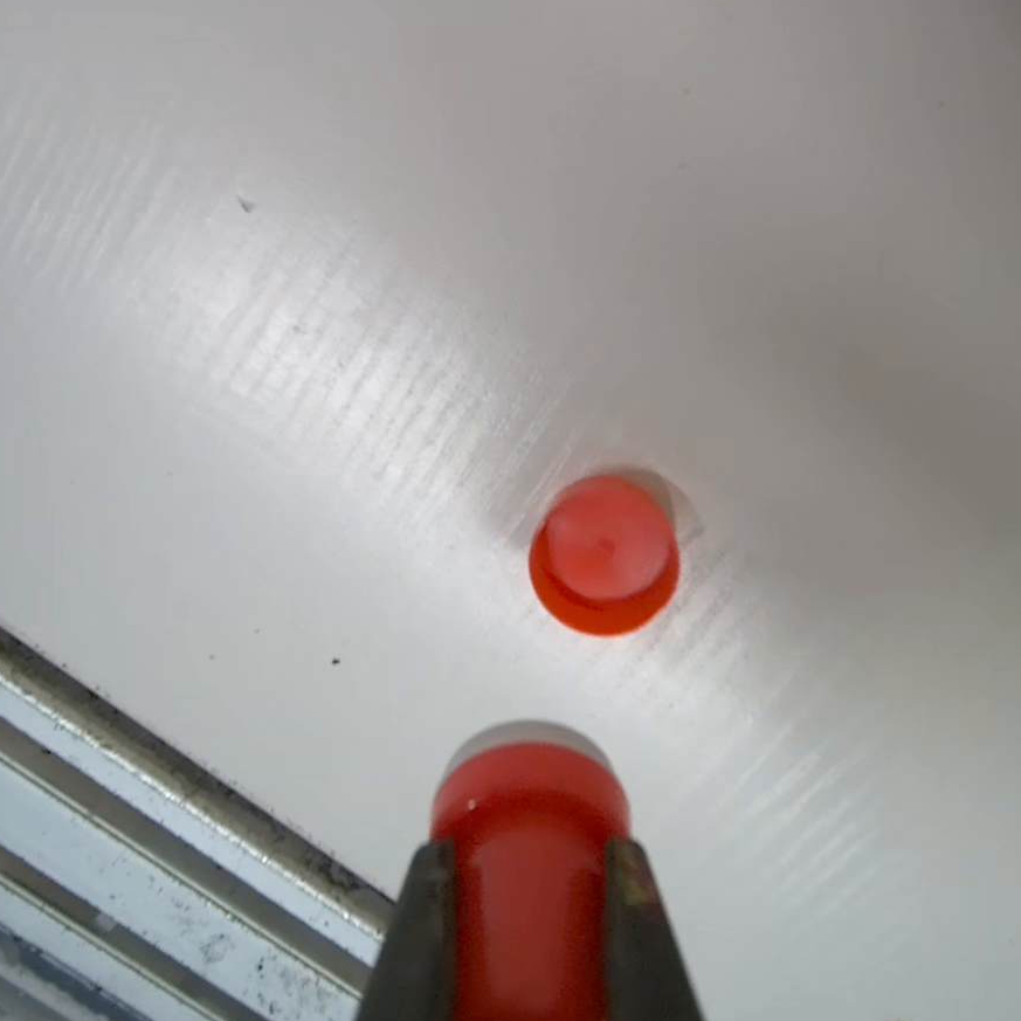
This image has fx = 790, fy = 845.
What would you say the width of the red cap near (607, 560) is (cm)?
2.6 centimetres
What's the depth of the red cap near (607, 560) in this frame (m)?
0.142 metres
